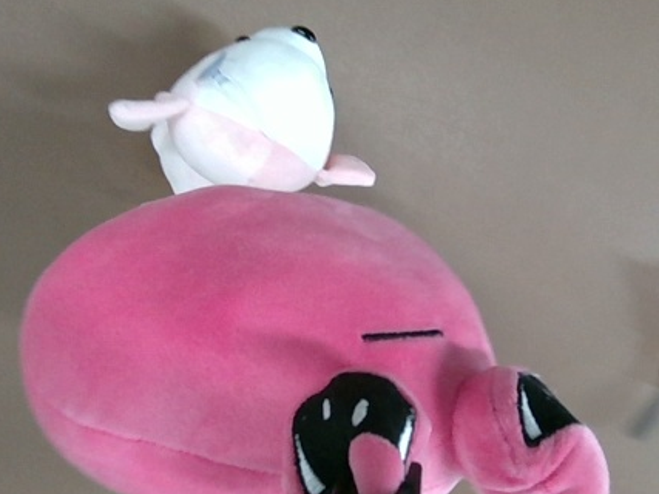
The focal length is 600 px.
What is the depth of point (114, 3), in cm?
43.2
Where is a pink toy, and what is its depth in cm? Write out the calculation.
Pixel: (229, 363)
Edge pixels: (20, 357), (495, 364)
Size in the image = √((495 - 20)² + (364 - 357)²) = 475 px
Actual size ≈ 15.6 cm
Distance = focal length × actual size / size in the image = 600 × 15.6 / 475 = 19.7 cm
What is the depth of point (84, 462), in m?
0.189
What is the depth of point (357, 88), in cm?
53.4
